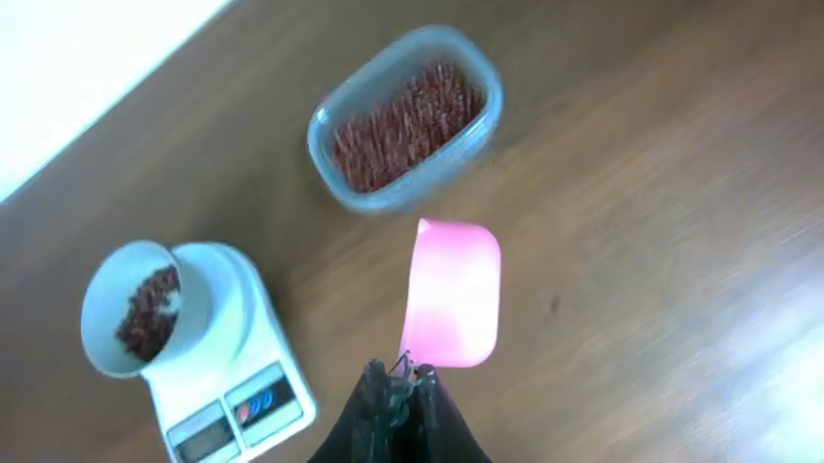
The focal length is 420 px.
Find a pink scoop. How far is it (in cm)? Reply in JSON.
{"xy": [451, 323], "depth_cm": 10.7}
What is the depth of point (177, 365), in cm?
39.6
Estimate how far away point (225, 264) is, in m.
0.411
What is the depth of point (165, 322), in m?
0.405
